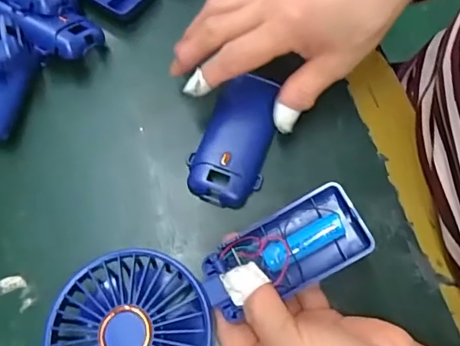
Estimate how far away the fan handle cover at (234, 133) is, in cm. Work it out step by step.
Endpoints: (256, 75), (213, 204)
Real size ≈ 9.2 cm
Apparent size = √((256 - 213)² + (204 - 75)²) = 136 px
Focal length ≈ 470 px
Depth = focal length × real size / apparent size = 470 × 9.2 / 136 = 31.8 cm
